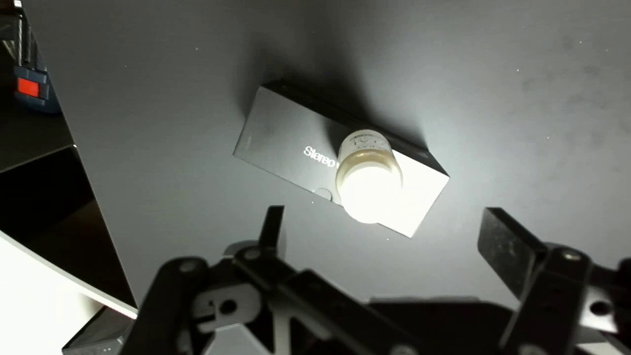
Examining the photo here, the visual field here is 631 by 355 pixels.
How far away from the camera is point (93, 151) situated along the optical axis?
483 mm

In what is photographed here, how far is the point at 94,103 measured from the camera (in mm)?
460

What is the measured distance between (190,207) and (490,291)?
43.0cm

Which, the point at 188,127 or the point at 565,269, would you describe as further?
the point at 188,127

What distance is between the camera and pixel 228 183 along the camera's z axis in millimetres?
481

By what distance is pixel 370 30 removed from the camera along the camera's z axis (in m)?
0.401

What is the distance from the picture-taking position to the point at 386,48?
0.406m

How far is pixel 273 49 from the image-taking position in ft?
1.369

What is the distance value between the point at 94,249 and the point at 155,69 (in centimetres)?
82.1

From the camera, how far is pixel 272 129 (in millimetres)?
346

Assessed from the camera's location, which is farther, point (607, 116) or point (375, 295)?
point (375, 295)

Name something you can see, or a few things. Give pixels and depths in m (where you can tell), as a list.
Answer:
- bottle [365, 153]
- box [275, 128]: 0.345 m

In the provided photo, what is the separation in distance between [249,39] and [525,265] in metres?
0.378

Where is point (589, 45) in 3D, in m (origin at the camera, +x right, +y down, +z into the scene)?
(0.290, -0.143, 0.386)

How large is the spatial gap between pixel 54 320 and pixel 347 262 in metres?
1.012

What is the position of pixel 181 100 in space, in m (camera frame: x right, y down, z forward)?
(-0.168, -0.098, 0.448)

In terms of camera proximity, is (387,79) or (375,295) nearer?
(387,79)

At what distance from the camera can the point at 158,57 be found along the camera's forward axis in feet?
1.421
